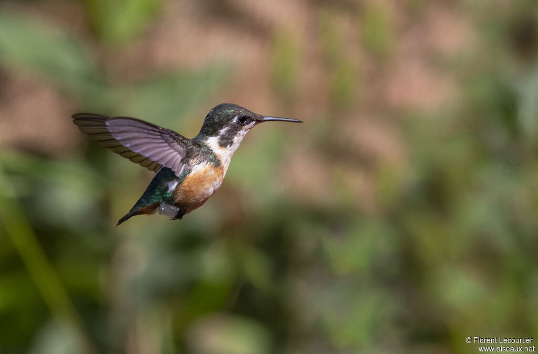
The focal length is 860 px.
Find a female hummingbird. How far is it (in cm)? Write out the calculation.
Pixel: (176, 155)
Edge pixels: (81, 131), (300, 121)
Size in pixels = sqrt((300 - 81)^2 + (131 - 121)^2) = 219 px
True size: about 7.0 cm
Depth = focal length * true size / size in pixels = 860 * 7.0 / 219 = 27.5 cm
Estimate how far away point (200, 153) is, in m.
0.287
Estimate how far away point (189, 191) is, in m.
0.273
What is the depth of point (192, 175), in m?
0.280
